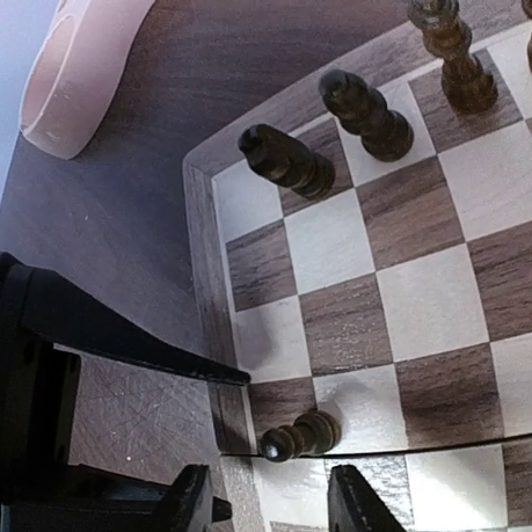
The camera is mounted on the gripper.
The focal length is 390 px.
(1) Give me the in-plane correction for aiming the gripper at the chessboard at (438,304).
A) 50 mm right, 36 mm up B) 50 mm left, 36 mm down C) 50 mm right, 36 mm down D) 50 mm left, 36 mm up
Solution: A) 50 mm right, 36 mm up
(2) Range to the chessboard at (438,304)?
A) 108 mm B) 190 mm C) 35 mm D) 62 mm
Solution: A) 108 mm
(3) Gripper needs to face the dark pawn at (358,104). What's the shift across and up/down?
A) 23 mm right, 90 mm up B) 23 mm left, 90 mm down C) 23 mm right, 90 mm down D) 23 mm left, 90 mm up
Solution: A) 23 mm right, 90 mm up
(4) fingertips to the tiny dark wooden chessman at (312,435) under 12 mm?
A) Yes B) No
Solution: B) No
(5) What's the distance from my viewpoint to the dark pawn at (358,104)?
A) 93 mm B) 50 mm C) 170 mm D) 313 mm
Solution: A) 93 mm
